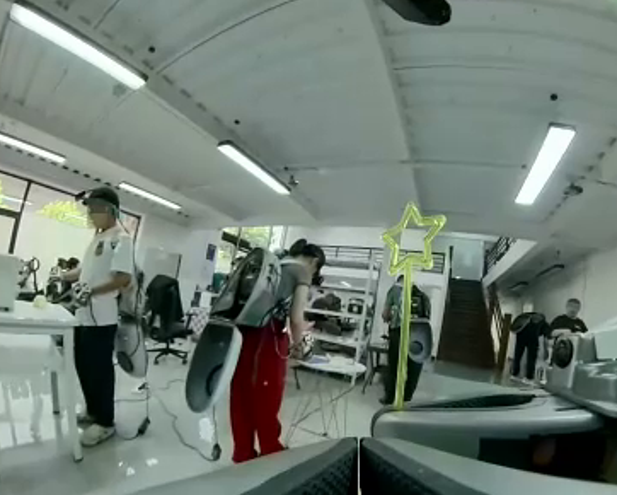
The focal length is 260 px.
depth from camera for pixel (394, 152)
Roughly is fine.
Around 116in
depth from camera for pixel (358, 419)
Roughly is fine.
Around 85in
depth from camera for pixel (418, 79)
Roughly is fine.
Around 77in
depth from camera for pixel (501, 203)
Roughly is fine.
Around 125in
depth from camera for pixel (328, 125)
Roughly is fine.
Around 111in
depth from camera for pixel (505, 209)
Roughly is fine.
Around 128in
